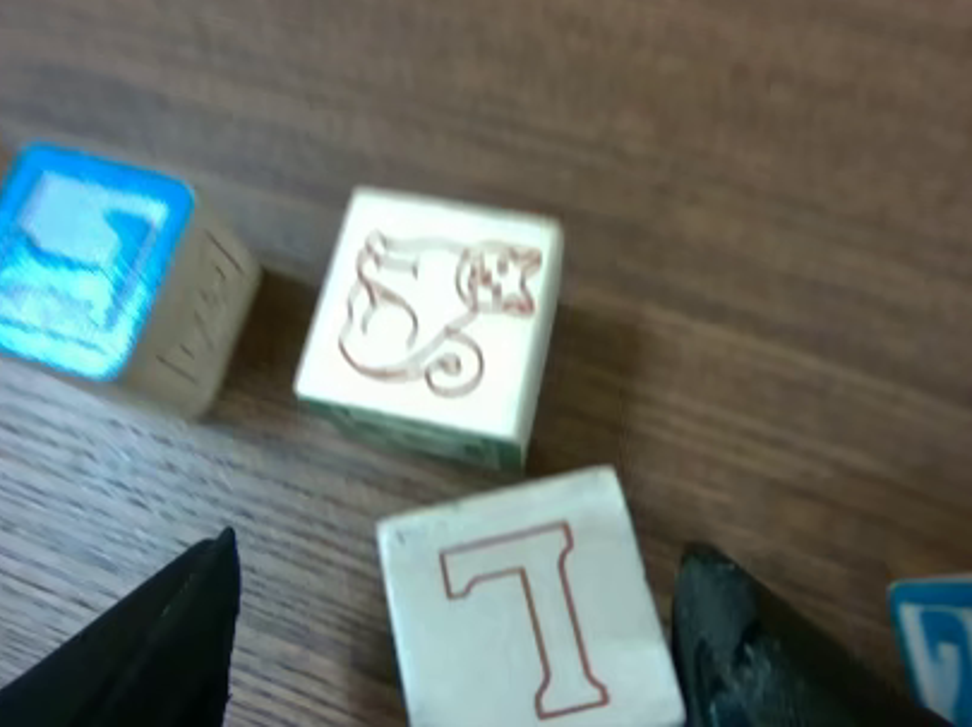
Looking through the wrist camera, the vertical separation between the gripper's forward line and the letter block at <529, 641> is 1 mm down.
The side offset from the fingertips to the letter block at <529, 641> works out to 9 mm right.
